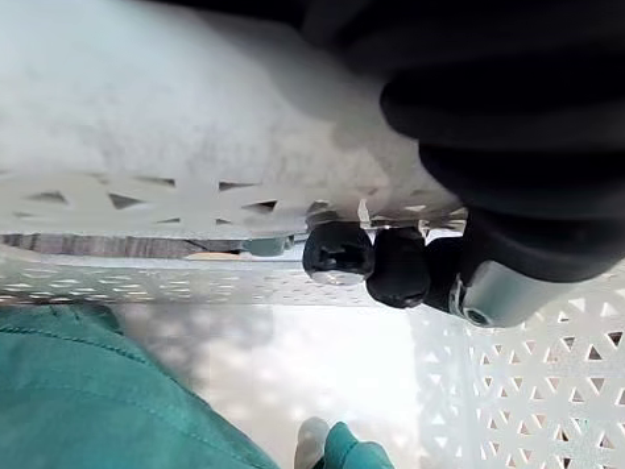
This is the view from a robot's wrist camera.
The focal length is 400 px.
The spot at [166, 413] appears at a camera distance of 13.5 cm.
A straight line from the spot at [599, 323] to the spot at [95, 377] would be 18.7 cm long.
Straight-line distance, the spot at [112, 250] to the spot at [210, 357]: 8.8 cm.
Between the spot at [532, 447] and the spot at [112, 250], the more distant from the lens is the spot at [532, 447].
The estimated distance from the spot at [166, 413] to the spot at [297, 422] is 9.9 cm.
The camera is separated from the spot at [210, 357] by 21.0 cm.
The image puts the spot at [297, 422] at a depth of 21.5 cm.
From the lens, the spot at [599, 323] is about 15.2 cm away.
